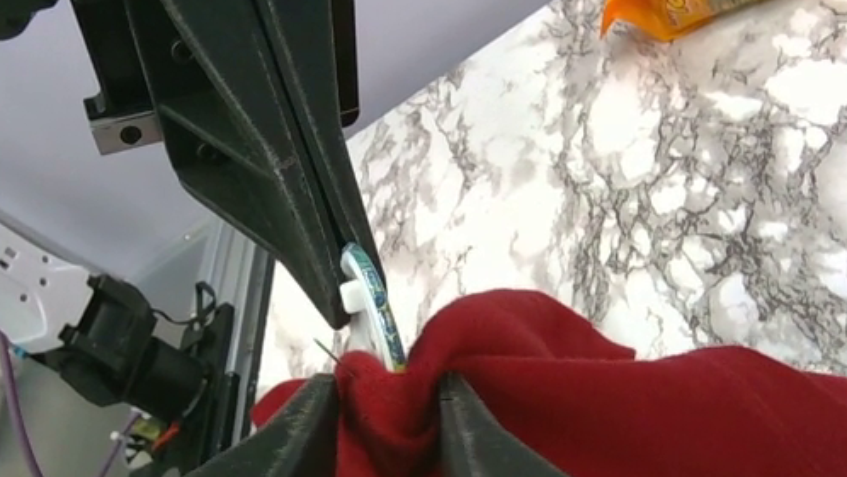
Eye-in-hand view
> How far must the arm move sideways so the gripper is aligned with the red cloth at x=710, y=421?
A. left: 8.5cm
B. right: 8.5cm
B
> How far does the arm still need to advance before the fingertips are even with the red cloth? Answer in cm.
0.7cm
